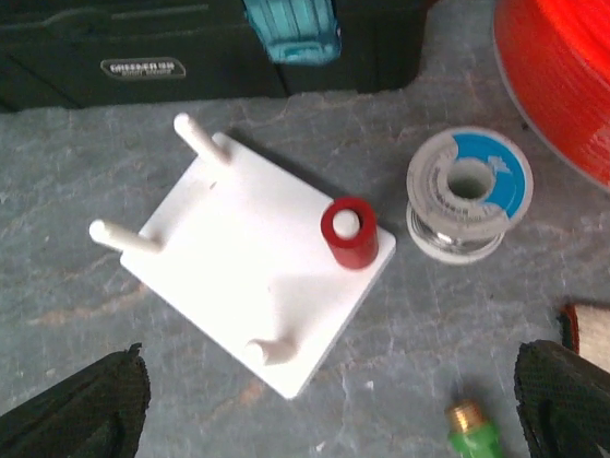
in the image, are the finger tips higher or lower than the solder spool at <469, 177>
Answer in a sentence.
The finger tips are lower in the image.

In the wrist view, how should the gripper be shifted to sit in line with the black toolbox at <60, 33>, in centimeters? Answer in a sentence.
Lining up the fingers on the black toolbox means moving them 15.5 cm left and 6.0 cm up.

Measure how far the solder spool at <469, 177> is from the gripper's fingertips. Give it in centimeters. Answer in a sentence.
The distance from the fingertips to the solder spool at <469, 177> is 16.6 cm.

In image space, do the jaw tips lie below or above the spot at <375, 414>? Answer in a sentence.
The jaw tips appear above the spot at <375, 414> in the image.

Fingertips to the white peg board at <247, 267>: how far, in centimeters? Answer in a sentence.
The white peg board sits 19.3 cm from the gripper's fingertips.

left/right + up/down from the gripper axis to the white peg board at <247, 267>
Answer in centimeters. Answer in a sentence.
Aligning the claw with the white peg board at <247, 267> in the end effector's frame takes 5.0 cm left and 8.2 cm down.

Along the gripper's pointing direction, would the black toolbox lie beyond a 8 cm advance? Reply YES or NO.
YES.

